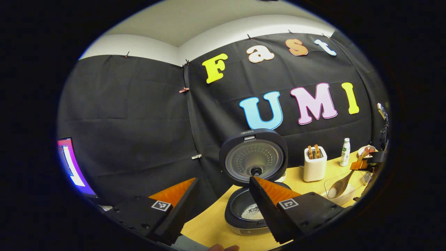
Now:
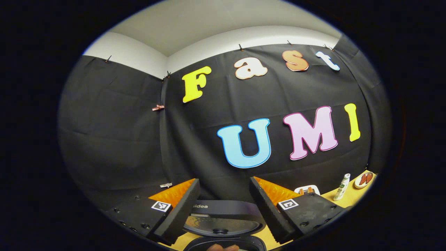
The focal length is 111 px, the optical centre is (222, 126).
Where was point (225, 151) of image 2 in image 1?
[247, 118]
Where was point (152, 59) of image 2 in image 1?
[165, 50]
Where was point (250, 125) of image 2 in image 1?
[265, 97]
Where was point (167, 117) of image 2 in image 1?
[193, 96]
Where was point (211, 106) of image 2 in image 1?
[231, 84]
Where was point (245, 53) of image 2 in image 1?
[254, 42]
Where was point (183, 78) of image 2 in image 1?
[203, 64]
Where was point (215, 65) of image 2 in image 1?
[229, 52]
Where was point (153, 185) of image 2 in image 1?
[186, 157]
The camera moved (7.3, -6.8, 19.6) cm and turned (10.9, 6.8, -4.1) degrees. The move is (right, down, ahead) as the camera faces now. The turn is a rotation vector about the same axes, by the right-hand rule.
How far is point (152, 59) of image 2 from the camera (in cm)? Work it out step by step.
Same point in image 1: (165, 50)
Lens distortion: too large to triangulate
Estimated depth ≈ 109.7 cm
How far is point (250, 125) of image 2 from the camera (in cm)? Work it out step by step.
Same point in image 1: (265, 97)
Lens distortion: too large to triangulate
Estimated depth ≈ 66.2 cm
